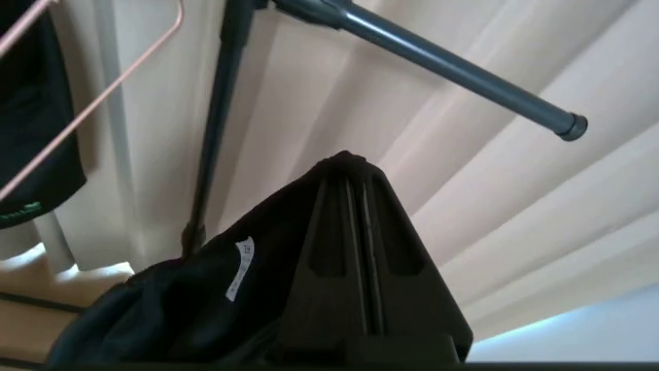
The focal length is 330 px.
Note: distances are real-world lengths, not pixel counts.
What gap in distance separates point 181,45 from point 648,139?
688mm

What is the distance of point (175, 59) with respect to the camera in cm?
44.7

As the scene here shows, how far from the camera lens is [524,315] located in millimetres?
1013

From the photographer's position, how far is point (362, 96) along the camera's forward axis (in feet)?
1.64

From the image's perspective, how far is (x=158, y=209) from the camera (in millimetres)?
755

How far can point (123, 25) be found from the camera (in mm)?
408

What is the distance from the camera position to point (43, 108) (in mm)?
462

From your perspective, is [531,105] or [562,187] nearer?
[531,105]

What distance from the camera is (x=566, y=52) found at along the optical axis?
411 mm

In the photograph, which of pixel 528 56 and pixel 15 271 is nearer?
pixel 528 56

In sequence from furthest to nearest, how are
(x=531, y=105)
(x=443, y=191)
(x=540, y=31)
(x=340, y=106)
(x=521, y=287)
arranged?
(x=521, y=287) > (x=443, y=191) > (x=340, y=106) > (x=540, y=31) > (x=531, y=105)

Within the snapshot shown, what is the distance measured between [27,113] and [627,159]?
0.91m

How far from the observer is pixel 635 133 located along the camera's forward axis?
0.49m

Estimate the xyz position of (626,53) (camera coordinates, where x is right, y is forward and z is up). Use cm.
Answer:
(36.6, 39.7, 16.3)

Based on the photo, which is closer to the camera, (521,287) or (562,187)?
(562,187)

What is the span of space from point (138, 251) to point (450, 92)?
0.89 m

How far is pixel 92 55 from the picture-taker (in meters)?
0.46

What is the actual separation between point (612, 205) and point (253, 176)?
2.265 ft

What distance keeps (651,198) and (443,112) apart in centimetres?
44.6

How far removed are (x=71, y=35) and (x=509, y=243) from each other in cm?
88.3

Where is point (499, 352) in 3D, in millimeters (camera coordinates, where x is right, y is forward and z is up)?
(599, 1132, -576)

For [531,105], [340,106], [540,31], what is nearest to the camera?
[531,105]

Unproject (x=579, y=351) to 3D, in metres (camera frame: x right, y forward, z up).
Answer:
(0.711, 0.918, -0.465)
